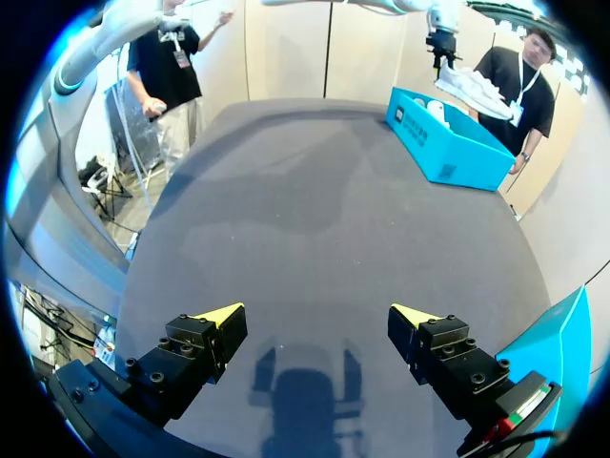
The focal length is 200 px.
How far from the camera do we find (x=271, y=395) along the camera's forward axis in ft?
0.582

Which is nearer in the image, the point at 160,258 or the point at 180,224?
the point at 160,258

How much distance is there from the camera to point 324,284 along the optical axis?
0.881ft

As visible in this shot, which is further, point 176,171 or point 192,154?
point 192,154

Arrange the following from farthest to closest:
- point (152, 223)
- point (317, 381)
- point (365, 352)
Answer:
point (152, 223) → point (365, 352) → point (317, 381)

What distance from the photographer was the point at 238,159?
430 mm

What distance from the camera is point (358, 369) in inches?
7.98

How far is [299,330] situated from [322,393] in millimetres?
88

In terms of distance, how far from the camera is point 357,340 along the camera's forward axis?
22.5cm

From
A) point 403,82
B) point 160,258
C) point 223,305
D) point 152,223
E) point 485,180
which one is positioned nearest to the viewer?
point 223,305

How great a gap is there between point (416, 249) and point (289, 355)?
25.3 cm

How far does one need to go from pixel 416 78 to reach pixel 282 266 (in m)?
1.951

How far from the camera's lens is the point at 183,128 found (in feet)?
2.795

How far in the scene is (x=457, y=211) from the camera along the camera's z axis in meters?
0.373

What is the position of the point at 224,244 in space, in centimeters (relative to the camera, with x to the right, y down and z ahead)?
(-15.0, 1.6, 29.6)

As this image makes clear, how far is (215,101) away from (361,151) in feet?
6.294

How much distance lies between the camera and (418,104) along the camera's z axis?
16.01 inches

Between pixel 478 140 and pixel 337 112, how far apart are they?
20.68 inches

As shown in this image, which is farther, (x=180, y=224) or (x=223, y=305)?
(x=180, y=224)

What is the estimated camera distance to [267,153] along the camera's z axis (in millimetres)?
447

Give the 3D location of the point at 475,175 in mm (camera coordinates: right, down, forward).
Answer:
(416, -158, 396)

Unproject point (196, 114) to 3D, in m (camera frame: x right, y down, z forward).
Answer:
(-0.782, -0.769, 0.946)

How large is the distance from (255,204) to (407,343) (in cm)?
32.7
